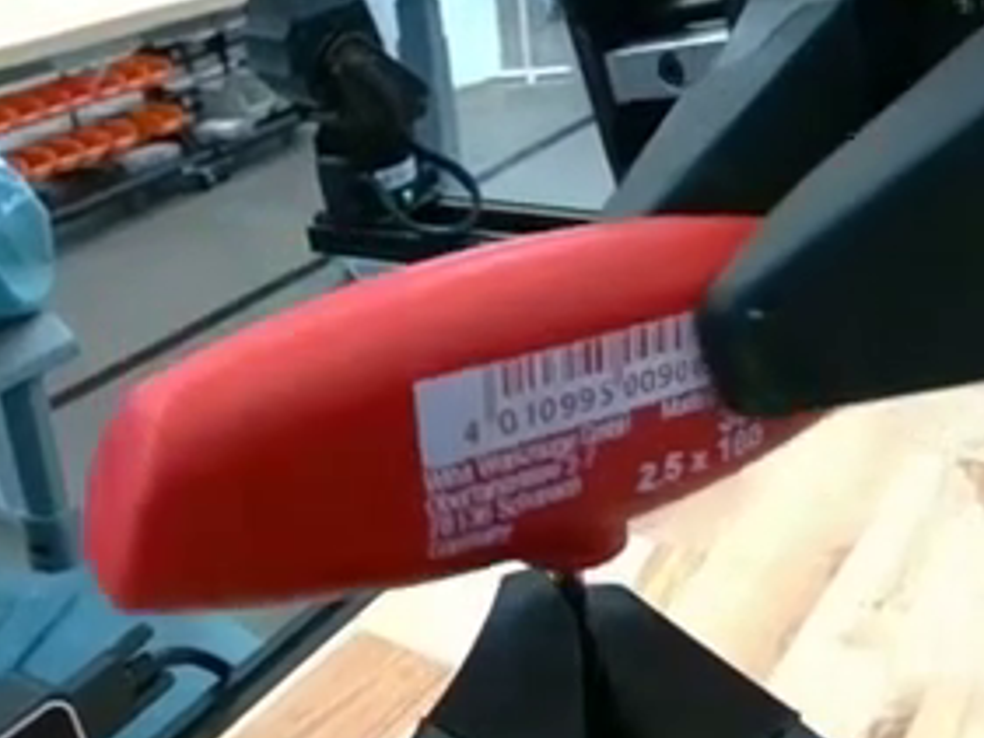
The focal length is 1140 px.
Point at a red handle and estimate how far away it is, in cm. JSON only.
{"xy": [397, 452], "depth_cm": 8.4}
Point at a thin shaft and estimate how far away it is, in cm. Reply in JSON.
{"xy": [569, 589], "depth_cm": 10.0}
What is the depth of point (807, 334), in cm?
9.3
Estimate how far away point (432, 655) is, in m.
0.381
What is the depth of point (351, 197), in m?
0.722
